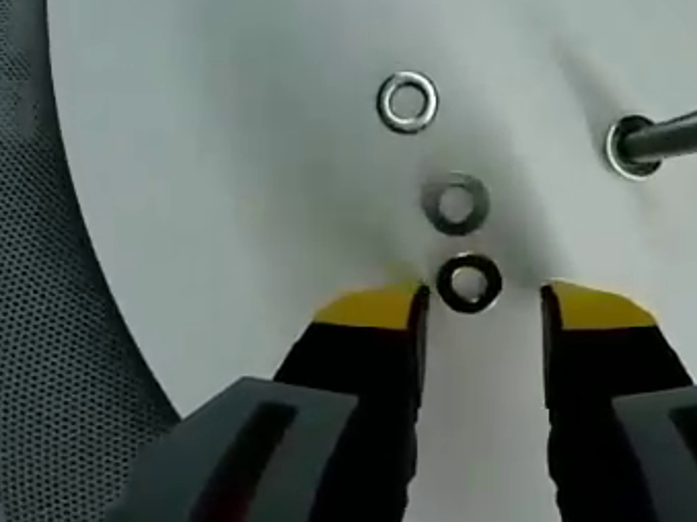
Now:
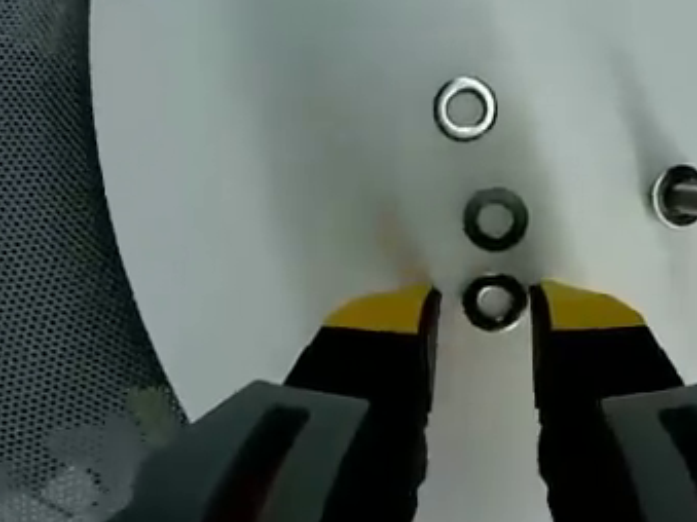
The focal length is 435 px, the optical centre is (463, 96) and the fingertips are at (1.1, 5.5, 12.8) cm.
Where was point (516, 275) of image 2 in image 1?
[486, 255]
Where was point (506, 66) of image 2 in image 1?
[443, 53]
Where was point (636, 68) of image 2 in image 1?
[569, 31]
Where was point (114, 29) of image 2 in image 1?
[76, 85]
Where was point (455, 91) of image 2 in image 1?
[395, 86]
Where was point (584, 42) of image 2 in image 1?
[514, 16]
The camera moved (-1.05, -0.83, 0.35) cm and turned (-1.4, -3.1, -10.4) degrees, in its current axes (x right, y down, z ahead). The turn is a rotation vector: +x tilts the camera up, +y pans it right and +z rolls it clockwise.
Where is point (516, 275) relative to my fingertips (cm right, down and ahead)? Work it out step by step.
Match in image 1: (486, 255)
Lens distortion: too large to triangulate
Estimated depth: about 12.4 cm
Right of the camera: about 1.6 cm
Down from the camera: about 5.5 cm
Offset = (right, down, depth) - fingertips = (1.6, 5.5, 12.4) - (1.1, 5.5, 12.8) = (0.5, 0.0, -0.4) cm
Would the fingertips close on that exact spot? yes
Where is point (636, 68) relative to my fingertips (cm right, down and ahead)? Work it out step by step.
Match in image 1: (569, 31)
Lens distortion: too large to triangulate
Estimated depth: about 13.3 cm
Right of the camera: about 5.6 cm
Down from the camera: about -0.9 cm
Offset = (right, down, depth) - fingertips = (5.6, -0.9, 13.3) - (1.1, 5.5, 12.8) = (4.5, -6.4, 0.5) cm
Would the fingertips close on that exact spot? no
